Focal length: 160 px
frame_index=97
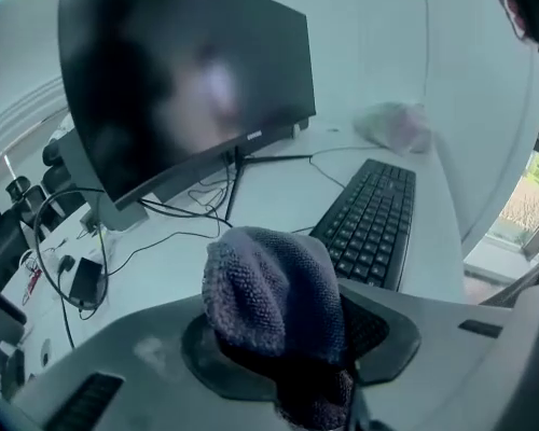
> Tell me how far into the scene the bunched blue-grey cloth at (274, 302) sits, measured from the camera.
0.085 meters.
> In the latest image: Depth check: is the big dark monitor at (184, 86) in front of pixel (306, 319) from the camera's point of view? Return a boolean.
False
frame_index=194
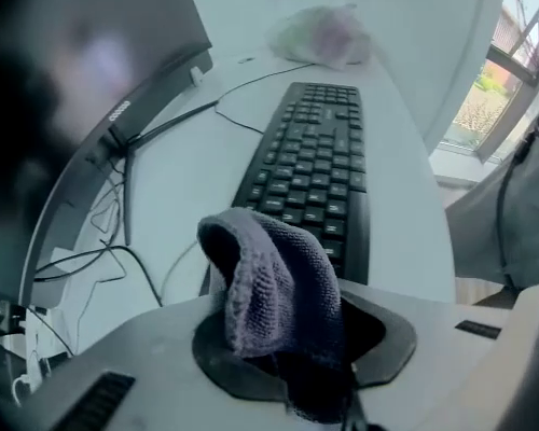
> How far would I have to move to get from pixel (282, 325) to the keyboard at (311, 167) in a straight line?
0.137 meters.
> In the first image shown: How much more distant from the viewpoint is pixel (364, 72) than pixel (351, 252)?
0.337 meters.
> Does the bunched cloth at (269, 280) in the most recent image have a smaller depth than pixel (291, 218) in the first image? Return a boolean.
True
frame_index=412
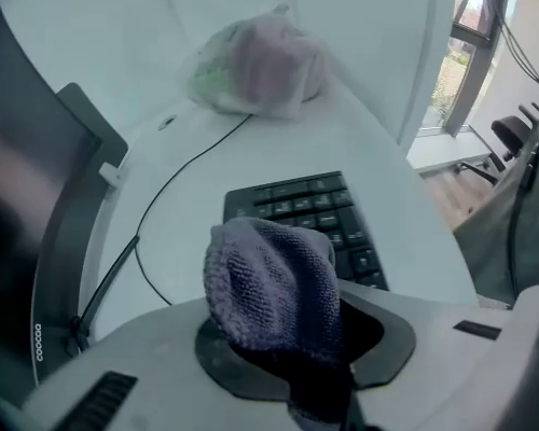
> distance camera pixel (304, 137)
0.207 meters.
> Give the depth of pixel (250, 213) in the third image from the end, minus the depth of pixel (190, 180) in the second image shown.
0.091 meters.
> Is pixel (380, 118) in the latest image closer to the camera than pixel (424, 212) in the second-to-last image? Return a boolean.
False
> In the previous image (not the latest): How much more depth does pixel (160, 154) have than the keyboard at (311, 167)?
0.114 meters.
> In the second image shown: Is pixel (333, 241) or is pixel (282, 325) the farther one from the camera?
Pixel (333, 241).
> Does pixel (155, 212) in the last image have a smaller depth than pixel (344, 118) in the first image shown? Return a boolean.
True
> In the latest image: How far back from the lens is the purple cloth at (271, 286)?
0.069 meters.
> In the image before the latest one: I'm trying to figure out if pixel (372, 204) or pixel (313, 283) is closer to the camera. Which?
Pixel (313, 283).
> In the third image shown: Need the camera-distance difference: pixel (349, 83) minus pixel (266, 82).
0.225 meters.
